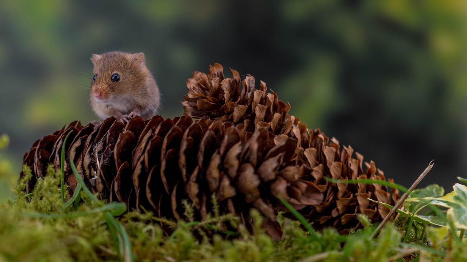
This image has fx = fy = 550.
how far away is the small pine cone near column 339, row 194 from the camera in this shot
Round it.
That's 18 centimetres.
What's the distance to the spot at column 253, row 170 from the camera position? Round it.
It's about 15 centimetres away.
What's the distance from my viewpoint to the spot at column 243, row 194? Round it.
Looks like 16 centimetres.
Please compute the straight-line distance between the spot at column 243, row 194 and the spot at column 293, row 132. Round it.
Straight line: 4 centimetres.
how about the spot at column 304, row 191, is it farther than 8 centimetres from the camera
Yes
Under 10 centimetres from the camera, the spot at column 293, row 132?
No
